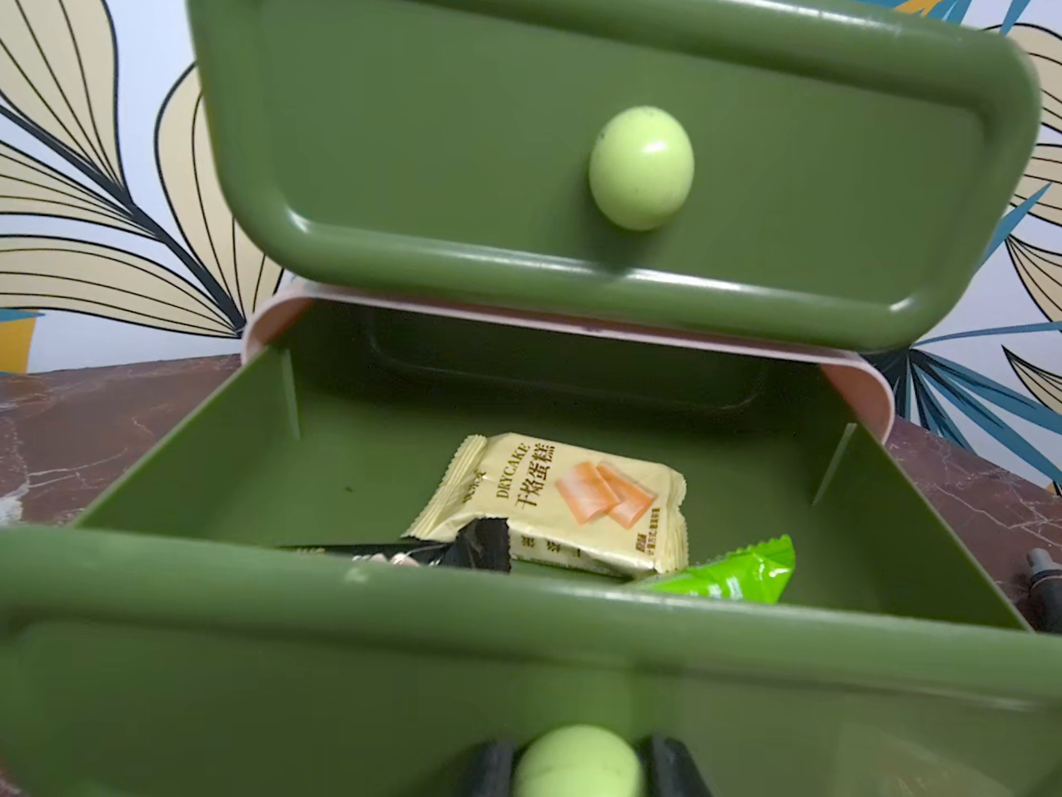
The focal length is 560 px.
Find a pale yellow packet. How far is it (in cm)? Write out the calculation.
Location: (587, 505)
Opposite edges: (442, 479), (685, 532)
Apparent span = sqrt((685 - 442)**2 + (532 - 479)**2) = 249 px
Real span ~ 8.5 cm
Depth = focal length * real span / apparent span = 560 * 8.5 / 249 = 19.1 cm
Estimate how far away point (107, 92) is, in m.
0.358
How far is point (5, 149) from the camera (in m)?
0.341
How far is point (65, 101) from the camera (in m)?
0.349
